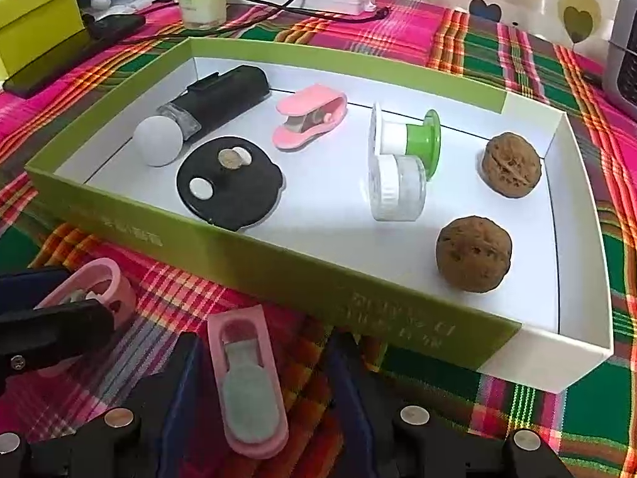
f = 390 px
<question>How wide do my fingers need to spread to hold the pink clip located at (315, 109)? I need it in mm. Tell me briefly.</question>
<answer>Approximately 25 mm.</answer>
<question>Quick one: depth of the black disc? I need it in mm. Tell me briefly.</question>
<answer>Maybe 160 mm.</answer>
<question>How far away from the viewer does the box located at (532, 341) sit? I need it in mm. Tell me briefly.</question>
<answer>90 mm, roughly.</answer>
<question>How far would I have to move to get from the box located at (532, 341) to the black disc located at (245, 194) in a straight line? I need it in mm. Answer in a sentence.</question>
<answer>I get 121 mm.</answer>
